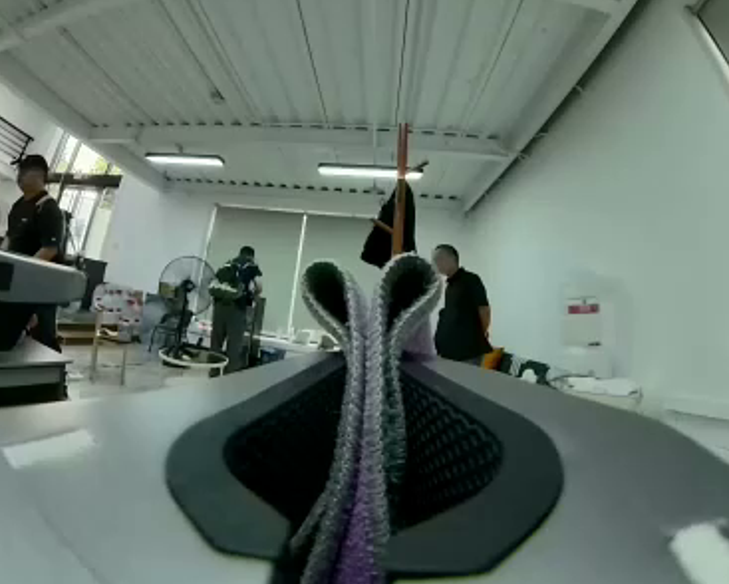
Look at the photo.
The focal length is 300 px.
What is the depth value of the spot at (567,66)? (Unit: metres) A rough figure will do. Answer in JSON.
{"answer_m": 1.4}

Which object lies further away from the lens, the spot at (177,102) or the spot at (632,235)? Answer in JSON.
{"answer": "spot at (177,102)"}

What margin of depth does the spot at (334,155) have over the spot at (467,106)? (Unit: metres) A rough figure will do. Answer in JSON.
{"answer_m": 1.2}

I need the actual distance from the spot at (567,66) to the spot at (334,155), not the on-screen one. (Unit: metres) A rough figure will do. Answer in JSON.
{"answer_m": 2.7}

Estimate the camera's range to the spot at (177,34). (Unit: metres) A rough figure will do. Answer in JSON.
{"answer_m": 1.6}

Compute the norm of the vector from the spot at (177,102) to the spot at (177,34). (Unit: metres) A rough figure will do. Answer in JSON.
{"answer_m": 1.0}

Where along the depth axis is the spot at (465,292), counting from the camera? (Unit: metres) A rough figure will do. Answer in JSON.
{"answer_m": 2.2}

